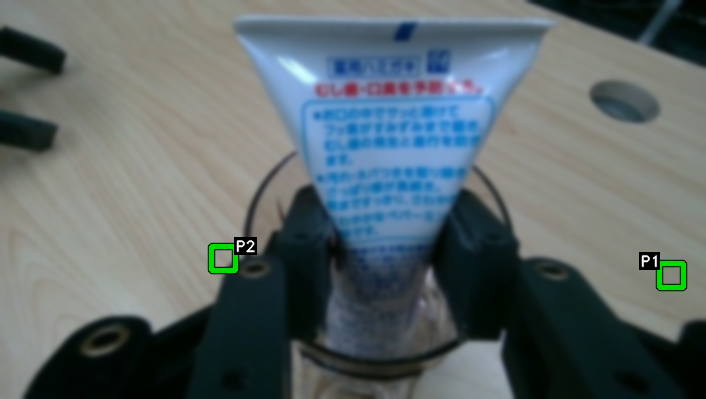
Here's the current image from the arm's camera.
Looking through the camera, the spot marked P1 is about 199 mm away.
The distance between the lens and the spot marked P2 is 209 mm.
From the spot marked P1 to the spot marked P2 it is 252 mm.
